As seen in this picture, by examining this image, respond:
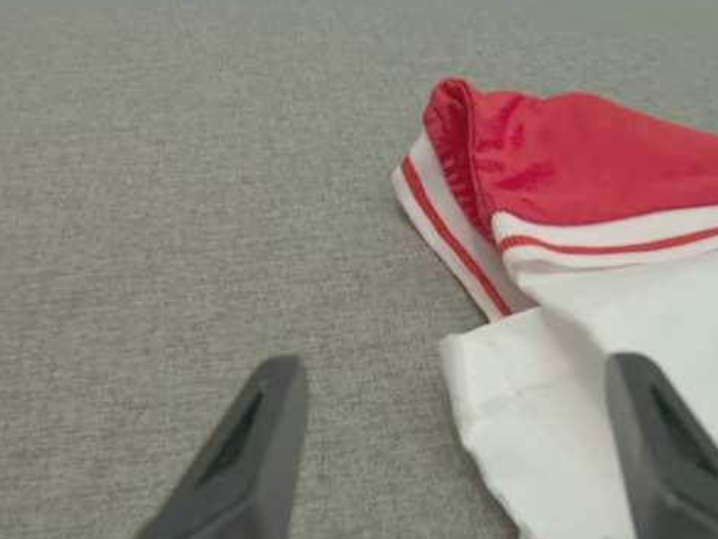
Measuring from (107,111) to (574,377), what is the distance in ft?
0.614

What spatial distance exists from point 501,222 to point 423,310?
0.097 feet

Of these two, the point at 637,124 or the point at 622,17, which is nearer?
the point at 637,124

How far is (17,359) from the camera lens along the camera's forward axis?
0.608 feet

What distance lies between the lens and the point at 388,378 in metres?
0.176

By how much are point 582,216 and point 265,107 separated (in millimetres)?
128

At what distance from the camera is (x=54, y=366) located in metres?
0.183

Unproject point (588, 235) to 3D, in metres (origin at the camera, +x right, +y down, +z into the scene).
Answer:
(0.055, -0.008, 0.177)

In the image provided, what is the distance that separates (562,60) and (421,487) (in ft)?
0.664

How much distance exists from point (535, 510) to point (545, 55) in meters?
0.210

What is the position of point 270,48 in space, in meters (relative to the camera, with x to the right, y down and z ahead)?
(-0.034, -0.086, 0.303)

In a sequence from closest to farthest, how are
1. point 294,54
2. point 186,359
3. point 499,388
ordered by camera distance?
point 499,388, point 186,359, point 294,54

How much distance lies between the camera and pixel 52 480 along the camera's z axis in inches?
6.38

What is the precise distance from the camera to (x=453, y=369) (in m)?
0.163

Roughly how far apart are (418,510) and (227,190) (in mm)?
116

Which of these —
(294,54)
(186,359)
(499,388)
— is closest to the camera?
(499,388)

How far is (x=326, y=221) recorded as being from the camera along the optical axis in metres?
0.218

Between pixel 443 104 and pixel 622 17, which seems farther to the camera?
pixel 622 17

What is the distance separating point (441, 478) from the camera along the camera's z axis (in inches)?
6.20

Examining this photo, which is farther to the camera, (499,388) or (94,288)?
(94,288)

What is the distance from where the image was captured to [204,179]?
9.25 inches

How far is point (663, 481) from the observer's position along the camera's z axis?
0.076 meters

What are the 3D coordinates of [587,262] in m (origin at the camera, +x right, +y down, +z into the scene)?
(0.052, -0.001, 0.171)
